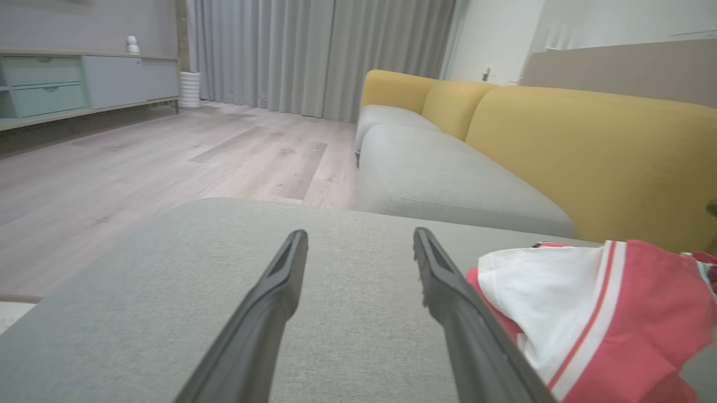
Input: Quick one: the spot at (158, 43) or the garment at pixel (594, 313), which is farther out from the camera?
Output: the spot at (158, 43)
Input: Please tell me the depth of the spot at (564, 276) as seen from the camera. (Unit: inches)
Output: 9.2in
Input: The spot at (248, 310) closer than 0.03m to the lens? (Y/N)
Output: N
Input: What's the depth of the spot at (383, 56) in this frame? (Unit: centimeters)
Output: 339.0cm
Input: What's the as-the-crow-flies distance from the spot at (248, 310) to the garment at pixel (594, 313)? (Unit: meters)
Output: 0.261m
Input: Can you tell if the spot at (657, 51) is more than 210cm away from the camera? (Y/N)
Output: N
